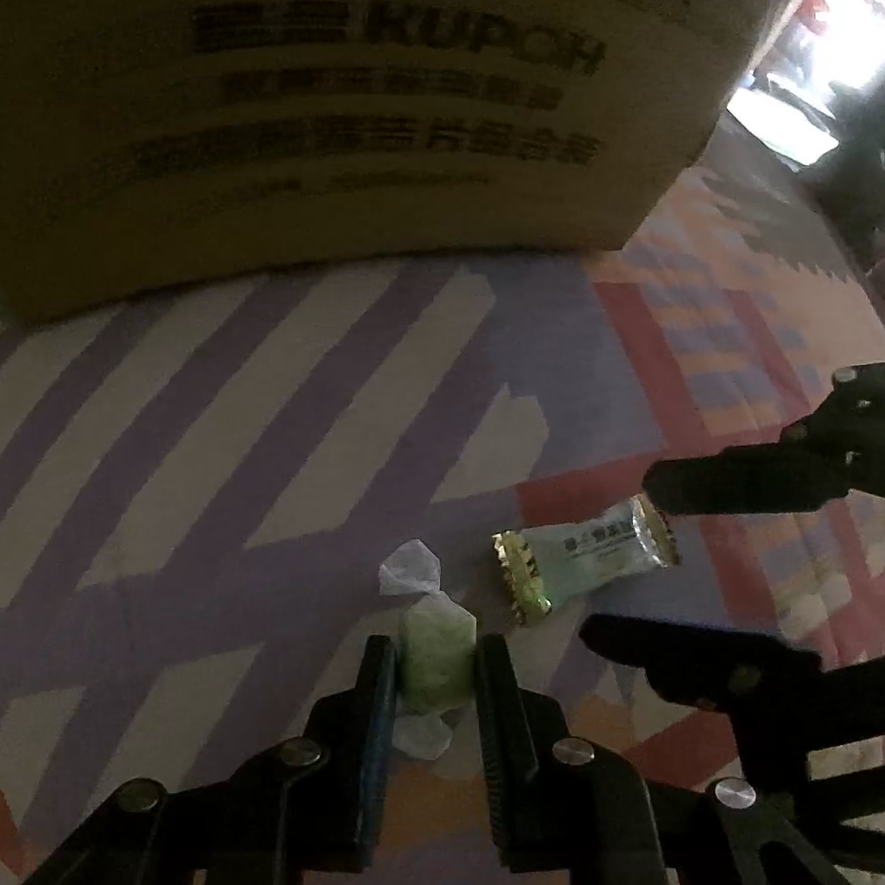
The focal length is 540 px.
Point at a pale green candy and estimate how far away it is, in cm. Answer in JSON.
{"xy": [438, 630], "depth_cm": 12.1}
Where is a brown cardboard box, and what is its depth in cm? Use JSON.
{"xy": [153, 104], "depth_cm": 8.1}
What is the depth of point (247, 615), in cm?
12.9
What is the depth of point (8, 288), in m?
0.109
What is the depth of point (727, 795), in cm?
6.3
